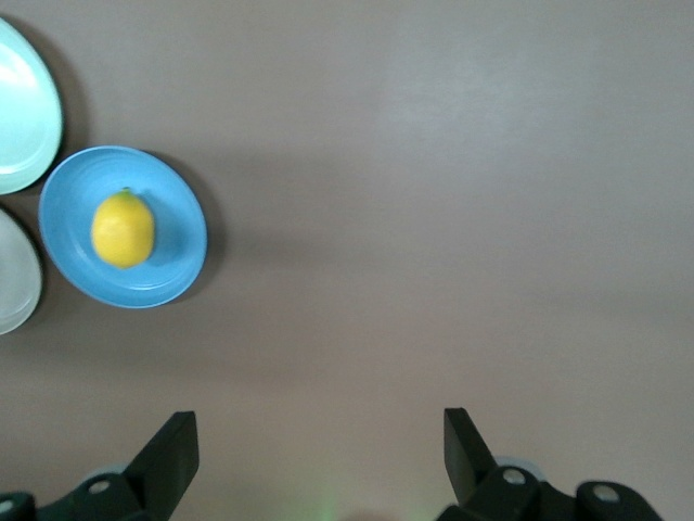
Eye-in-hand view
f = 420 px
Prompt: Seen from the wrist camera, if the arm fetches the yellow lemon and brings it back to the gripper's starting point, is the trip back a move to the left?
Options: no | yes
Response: no

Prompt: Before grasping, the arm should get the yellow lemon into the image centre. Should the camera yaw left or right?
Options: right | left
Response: left

